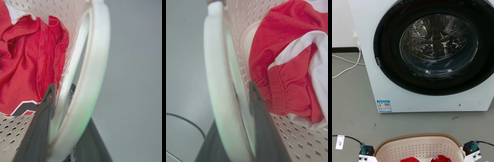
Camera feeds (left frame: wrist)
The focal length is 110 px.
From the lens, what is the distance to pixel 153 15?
46.8 centimetres

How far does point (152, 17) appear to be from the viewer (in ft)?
1.54

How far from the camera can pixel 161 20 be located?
0.47 metres

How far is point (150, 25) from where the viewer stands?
0.47 m

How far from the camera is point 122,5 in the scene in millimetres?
450

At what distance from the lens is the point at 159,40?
1.546ft
